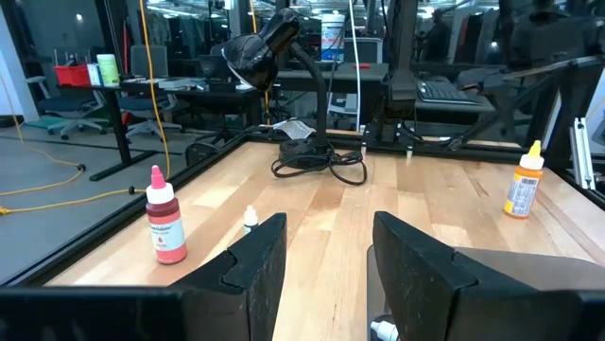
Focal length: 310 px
Q1. Want the small bottle located at [163, 211] farther from the image centre? Push it from which side, right or left?
A1. right

Q2. Does the small bottle located at [163, 211] fail to be nearer the lens than the black lamp?
A2. no

